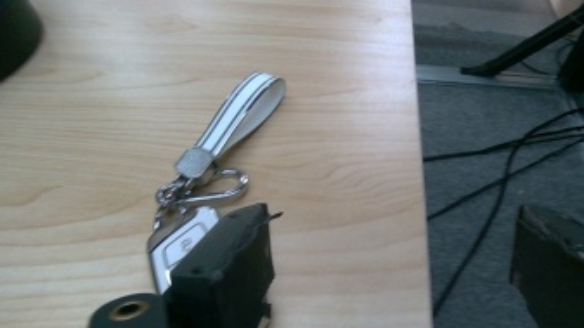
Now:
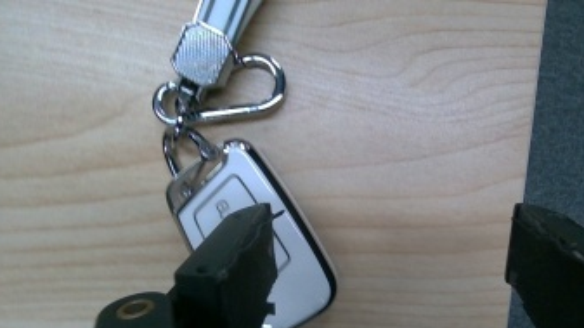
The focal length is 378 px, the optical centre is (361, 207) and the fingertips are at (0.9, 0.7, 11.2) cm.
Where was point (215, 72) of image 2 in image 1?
[201, 170]
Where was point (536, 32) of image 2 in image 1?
[416, 153]
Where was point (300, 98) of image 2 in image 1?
[257, 192]
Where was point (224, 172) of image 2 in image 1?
[193, 221]
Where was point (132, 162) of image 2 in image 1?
[131, 233]
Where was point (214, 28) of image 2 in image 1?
[204, 149]
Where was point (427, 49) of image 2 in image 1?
[343, 164]
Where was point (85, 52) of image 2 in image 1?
[123, 174]
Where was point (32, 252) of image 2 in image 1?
[26, 298]
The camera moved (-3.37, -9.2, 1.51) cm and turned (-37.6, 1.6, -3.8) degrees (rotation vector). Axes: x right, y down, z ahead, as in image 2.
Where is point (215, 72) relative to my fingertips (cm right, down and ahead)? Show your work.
Match in image 1: (201, 170)
Lens distortion: small
Corrected for the turn = (201, 170) rotated by (37.6, -1.6, 3.8) degrees = (138, -170)
Disparity in y = -170 - 72 = -242 px
Pixels from centre = -170 - 207 = -377 px
Depth = (focal length * move down - pixels from centre * move ahead) / disparity = (378 * (-9.2) - (-377) * 1.51) / (-242) = (-3477.6 - (-569.27)) / (-242) = -2908.33 / (-242) = 12.0 cm
Right of the camera = (x - centre x) * depth / focal length = (215 - 361) * 12.0 / 378 = -4.6 cm
Down from the camera = (y - centre y) * depth / focal length = (72 - 207) * 12.0 / 378 = -4.3 cm
From the fingertips = (right, down, depth) - fingertips = (-4.6, -4.3, 12.0) - (0.9, 0.7, 11.2) = (-5.5, -5.0, 0.8) cm
Between the fingers? no
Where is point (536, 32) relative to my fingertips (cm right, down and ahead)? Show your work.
Match in image 1: (416, 153)
Lens distortion: small
Corrected for the turn = (416, 153) rotated by (37.6, -1.6, 3.8) degrees = (441, -173)
Disparity in y = -173 - 32 = -205 px
Pixels from centre = -173 - 207 = -380 px
Depth = (focal length * move down - pixels from centre * move ahead) / disparity = (378 * (-9.2) - (-380) * 1.51) / (-205) = (-3477.6 - (-573.8)) / (-205) = -2903.8 / (-205) = 14.2 cm
Right of the camera = (x - centre x) * depth / focal length = (536 - 361) * 14.2 / 378 = 6.6 cm
Down from the camera = (y - centre y) * depth / focal length = (32 - 207) * 14.2 / 378 = -6.6 cm
From the fingertips = (right, down, depth) - fingertips = (6.6, -6.6, 14.2) - (0.9, 0.7, 11.2) = (5.7, -7.3, 3.0) cm
Between the fingers? no
